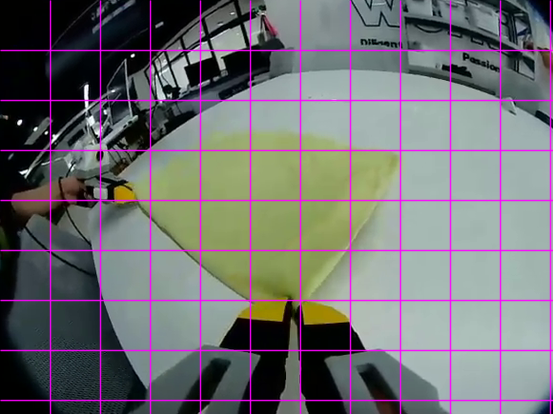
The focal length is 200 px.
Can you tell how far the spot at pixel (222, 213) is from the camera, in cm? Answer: About 21cm
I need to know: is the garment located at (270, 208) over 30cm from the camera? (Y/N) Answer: N
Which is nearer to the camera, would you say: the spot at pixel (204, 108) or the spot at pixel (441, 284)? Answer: The spot at pixel (441, 284)
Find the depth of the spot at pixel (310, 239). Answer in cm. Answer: About 15cm
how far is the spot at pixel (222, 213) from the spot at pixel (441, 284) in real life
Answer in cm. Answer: About 21cm
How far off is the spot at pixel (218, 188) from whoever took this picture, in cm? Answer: About 24cm
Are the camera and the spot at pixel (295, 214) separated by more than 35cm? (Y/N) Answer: N
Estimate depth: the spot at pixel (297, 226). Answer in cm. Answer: About 16cm
